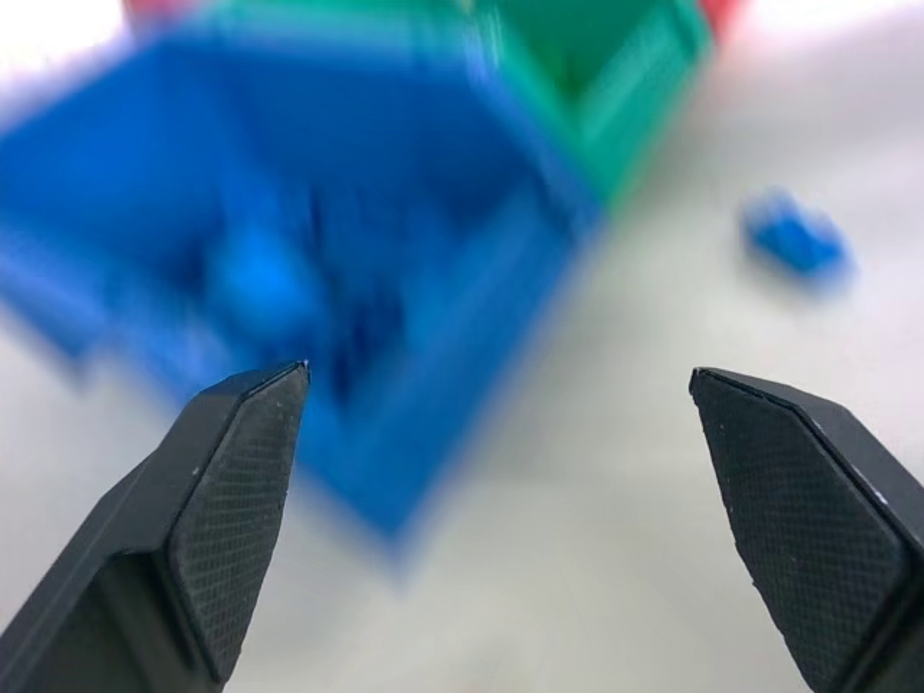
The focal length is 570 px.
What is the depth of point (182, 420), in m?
0.071
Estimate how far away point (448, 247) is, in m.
0.192
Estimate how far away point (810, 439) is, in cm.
7.0
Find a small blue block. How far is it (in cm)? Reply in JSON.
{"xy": [803, 241], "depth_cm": 18.9}
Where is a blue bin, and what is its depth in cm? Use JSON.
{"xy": [251, 198], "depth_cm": 23.1}
